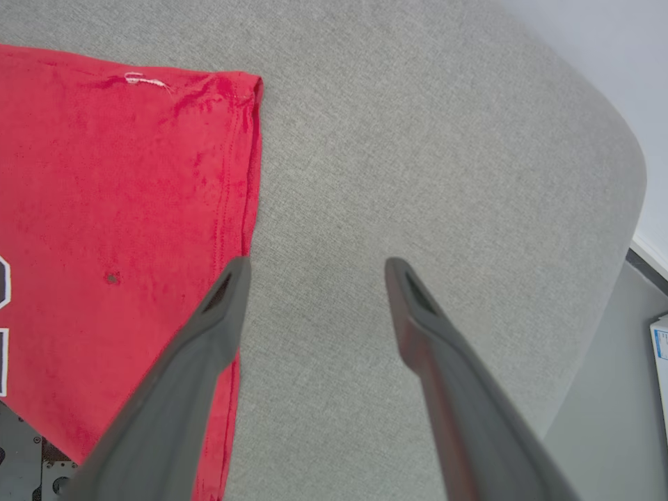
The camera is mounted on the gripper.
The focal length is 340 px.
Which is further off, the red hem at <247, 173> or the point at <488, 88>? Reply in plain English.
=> The point at <488, 88> is further.
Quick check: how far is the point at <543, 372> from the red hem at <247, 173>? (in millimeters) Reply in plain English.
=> That's roughly 318 millimeters.
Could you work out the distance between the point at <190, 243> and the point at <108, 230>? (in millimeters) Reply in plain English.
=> It comes to 52 millimeters.
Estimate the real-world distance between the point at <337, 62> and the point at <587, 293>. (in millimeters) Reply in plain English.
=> 319 millimeters
